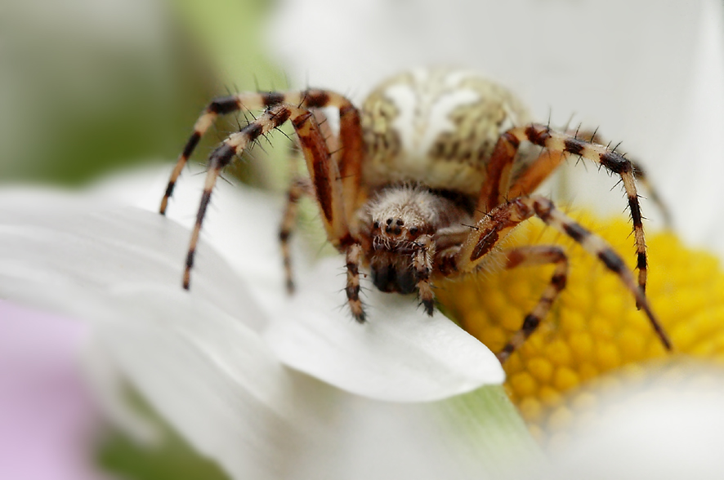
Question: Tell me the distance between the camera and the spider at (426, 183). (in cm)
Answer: 4.5 centimeters

